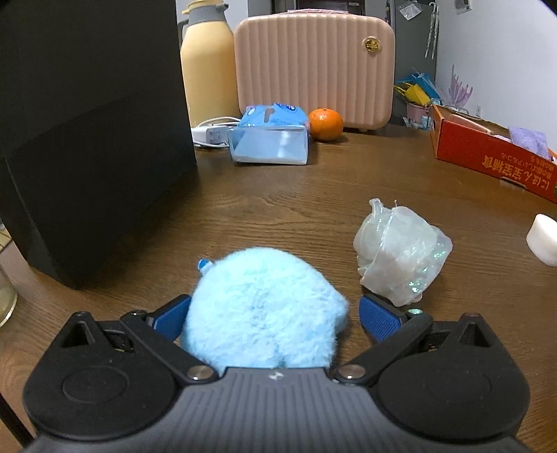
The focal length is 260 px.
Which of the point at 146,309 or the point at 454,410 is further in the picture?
the point at 146,309

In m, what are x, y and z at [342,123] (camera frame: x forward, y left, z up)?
(0.408, -0.111, 0.187)

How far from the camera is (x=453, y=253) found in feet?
0.64

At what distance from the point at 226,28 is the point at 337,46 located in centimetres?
25.4

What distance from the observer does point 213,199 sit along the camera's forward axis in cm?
28.0

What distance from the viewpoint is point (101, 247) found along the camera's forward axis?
0.20 meters

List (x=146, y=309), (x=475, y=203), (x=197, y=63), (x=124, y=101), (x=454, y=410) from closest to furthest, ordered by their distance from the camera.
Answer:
(x=454, y=410), (x=146, y=309), (x=124, y=101), (x=475, y=203), (x=197, y=63)

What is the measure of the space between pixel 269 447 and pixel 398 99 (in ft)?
10.30

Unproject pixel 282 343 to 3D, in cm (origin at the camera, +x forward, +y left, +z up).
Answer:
(10.9, -0.2, -4.9)

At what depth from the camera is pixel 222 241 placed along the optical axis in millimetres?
223

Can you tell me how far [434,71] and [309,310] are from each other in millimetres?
3240

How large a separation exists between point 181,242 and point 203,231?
23 mm

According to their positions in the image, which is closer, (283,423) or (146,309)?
(283,423)

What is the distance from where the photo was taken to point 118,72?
0.18 meters

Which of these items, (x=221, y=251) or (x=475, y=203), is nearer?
(x=221, y=251)

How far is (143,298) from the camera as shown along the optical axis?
0.17 meters

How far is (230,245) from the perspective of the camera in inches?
8.56

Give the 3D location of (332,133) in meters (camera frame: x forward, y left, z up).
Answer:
(0.406, -0.092, 0.165)

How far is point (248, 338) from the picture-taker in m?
0.11

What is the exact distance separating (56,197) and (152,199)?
0.14 m

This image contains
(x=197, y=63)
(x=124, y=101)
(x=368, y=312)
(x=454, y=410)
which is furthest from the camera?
(x=197, y=63)

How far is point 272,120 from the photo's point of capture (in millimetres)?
324

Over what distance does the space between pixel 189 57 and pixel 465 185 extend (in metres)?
0.57
